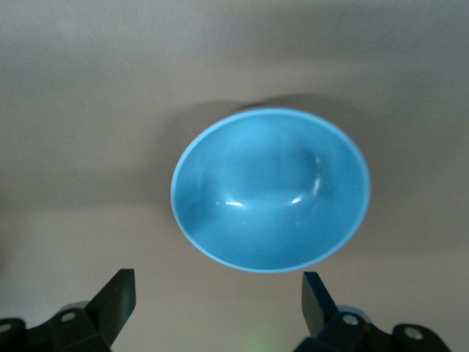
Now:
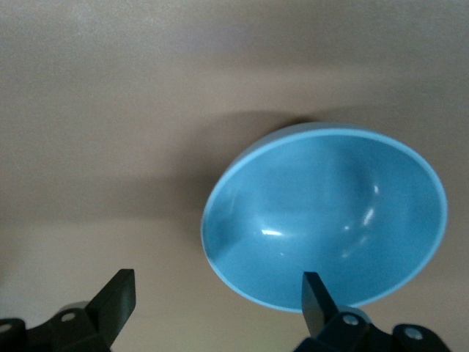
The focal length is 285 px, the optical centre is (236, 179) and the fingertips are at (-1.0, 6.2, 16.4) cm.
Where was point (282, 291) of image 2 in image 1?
[251, 256]
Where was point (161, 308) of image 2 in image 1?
[156, 288]
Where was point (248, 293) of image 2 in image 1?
[224, 259]
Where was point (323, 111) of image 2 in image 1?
[272, 98]
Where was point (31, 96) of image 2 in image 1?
[29, 95]
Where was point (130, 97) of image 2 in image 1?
[111, 94]
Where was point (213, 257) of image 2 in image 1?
[189, 230]
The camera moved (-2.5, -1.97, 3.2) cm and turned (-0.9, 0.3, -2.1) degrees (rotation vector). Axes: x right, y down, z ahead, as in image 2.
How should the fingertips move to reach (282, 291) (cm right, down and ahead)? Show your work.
Match in image 1: (251, 256)
Lens distortion: small
With the camera's turn undone = (251, 256) rotated by (0.9, -0.3, 2.1) degrees = (247, 252)
Shift in y = 252 - 291 = -39 px
Pixels from centre = 252 - 179 = 73 px
Depth = (focal length * move down - pixels from centre * move ahead) / shift = (285 * (-1.97) - 73 * 3.2) / (-39) = (-561.45 - 233.6) / (-39) = -795.05 / (-39) = 20.4 cm
Right of the camera = (x - centre x) * depth / focal length = (282 - 236) * 20.4 / 285 = 3.3 cm
Down from the camera = (y - centre y) * depth / focal length = (291 - 179) * 20.4 / 285 = 8.0 cm
Offset = (right, down, depth) - fingertips = (3.3, 8.0, 20.4) - (-1.0, 6.2, 16.4) = (4.3, 1.8, 4.0) cm
Would closing now pinch that exact spot? no
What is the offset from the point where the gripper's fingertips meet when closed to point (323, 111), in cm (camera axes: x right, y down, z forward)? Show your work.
Match in image 1: (272, 98)
Lens distortion: small
With the camera's turn undone = (272, 98) rotated by (0.9, -0.3, 2.1) degrees = (274, 95)
Shift in x = 274 - 323 = -49 px
Pixels from centre = 274 - 236 = 38 px
Depth = (focal length * move right - pixels from centre * move ahead) / shift = (285 * (-2.5) - 38 * 3.2) / (-49) = (-712.5 - 121.6) / (-49) = -834.1 / (-49) = 17.0 cm
Right of the camera = (x - centre x) * depth / focal length = (323 - 236) * 17.0 / 285 = 5.2 cm
Down from the camera = (y - centre y) * depth / focal length = (111 - 179) * 17.0 / 285 = -4.1 cm
Offset = (right, down, depth) - fingertips = (5.2, -4.1, 17.0) - (-1.0, 6.2, 16.4) = (6.2, -10.3, 0.6) cm
Would closing now pinch that exact spot? no
